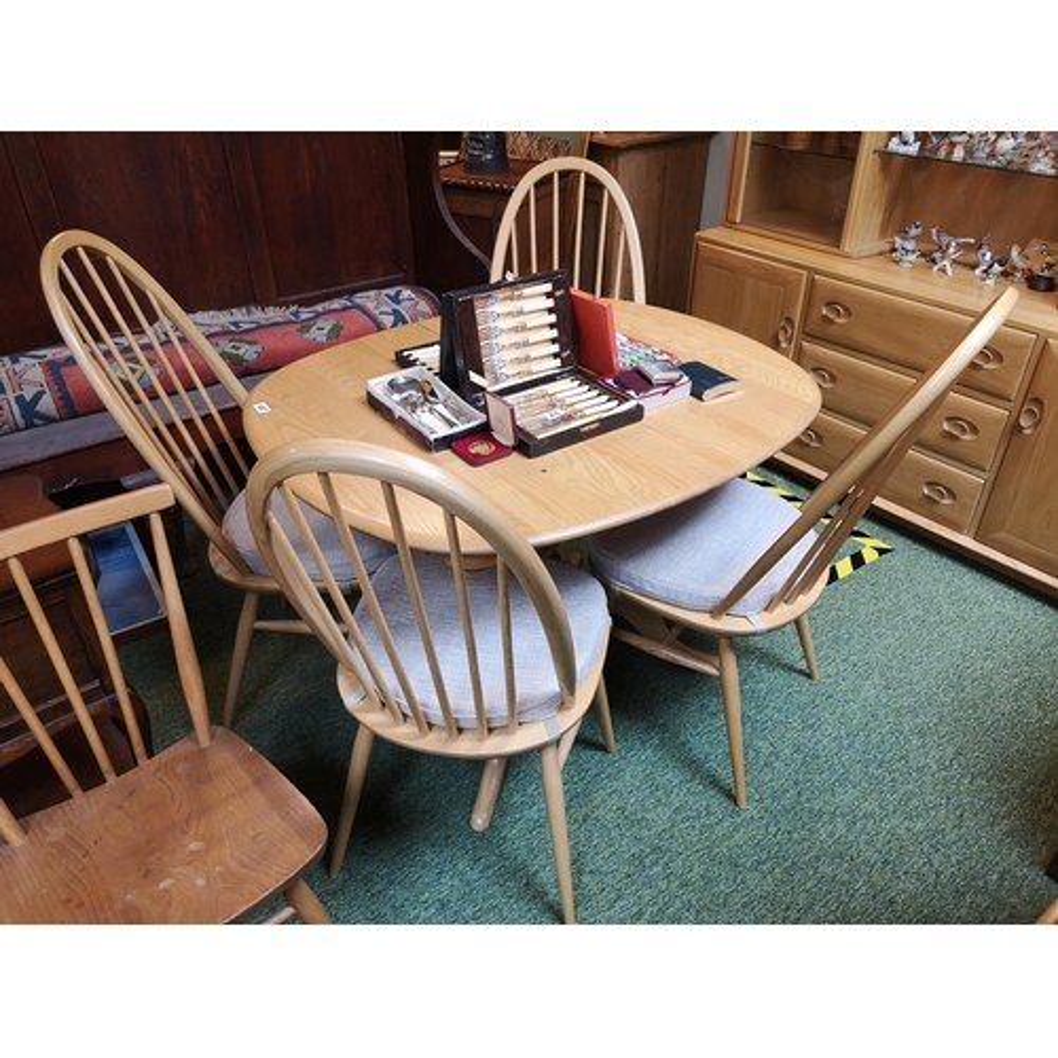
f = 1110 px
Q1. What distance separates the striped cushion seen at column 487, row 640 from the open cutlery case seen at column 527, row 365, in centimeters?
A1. I get 47.1 cm.

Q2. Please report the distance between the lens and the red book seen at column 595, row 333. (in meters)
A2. Close to 1.867 m.

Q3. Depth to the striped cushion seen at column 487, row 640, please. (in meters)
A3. It's 1.670 m away.

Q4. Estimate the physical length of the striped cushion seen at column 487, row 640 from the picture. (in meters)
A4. About 0.367 m.

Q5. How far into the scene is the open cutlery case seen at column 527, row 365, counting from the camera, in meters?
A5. 1.836 m from the camera.

